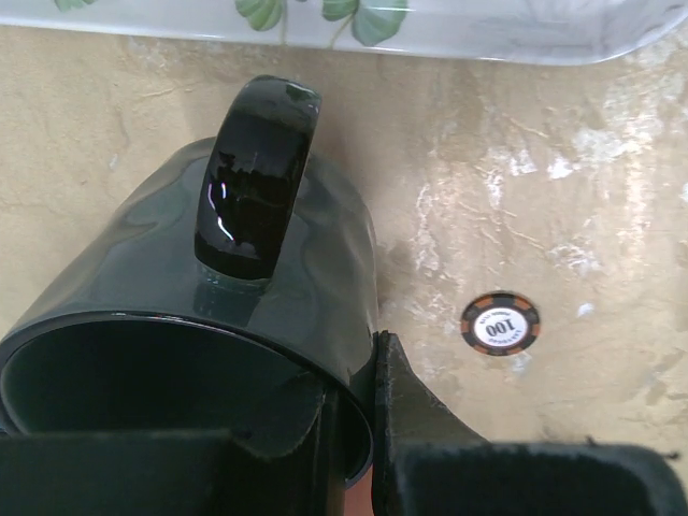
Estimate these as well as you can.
The depth of the spot at 593,286 is 20.5 cm.
The depth of the spot at 24,36 is 20.1 cm.
The depth of the spot at 380,163 is 19.7 cm.
The depth of the spot at 101,55 is 19.8 cm.
The depth of the spot at 90,125 is 21.8 cm.
